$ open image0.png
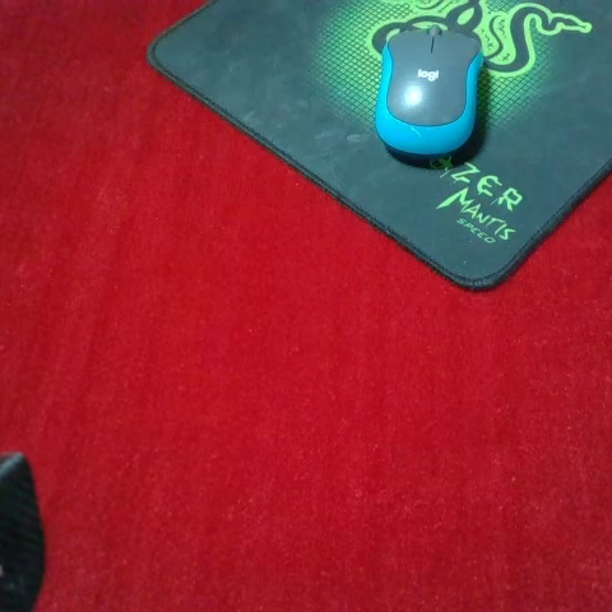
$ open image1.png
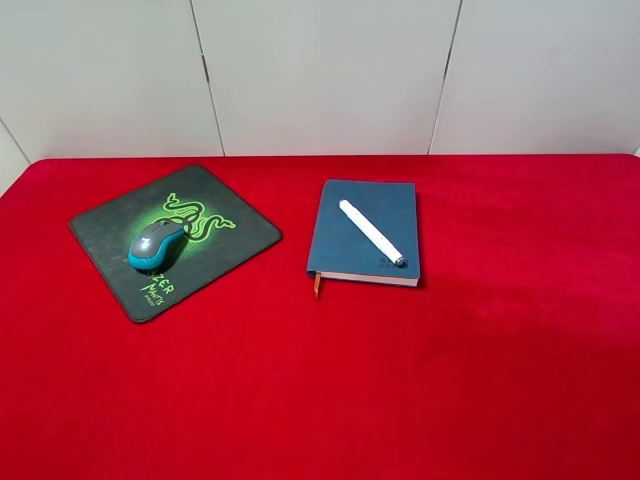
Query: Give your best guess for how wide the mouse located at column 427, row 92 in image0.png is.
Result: about 2.1 inches
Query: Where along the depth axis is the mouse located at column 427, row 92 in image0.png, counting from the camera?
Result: about 16.4 inches
